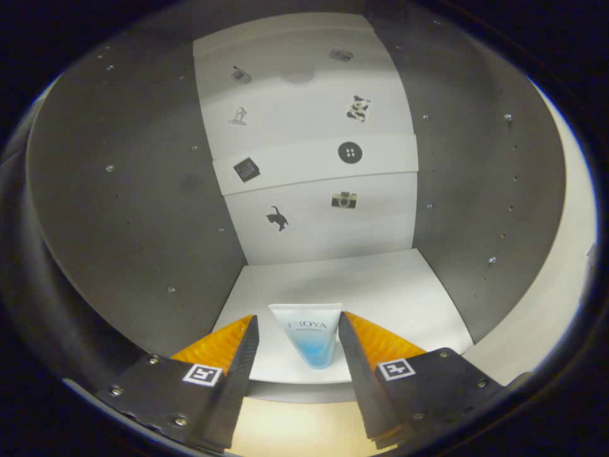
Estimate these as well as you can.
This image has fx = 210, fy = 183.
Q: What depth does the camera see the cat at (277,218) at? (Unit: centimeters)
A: Roughly 37.7 cm.
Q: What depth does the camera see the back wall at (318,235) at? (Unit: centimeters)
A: Roughly 38.7 cm.
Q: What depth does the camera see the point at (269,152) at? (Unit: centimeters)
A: Roughly 32.4 cm.
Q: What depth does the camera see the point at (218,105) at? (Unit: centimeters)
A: Roughly 28.2 cm.
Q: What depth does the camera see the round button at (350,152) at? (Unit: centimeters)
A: Roughly 31.5 cm.
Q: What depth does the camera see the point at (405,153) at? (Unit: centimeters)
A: Roughly 30.3 cm.
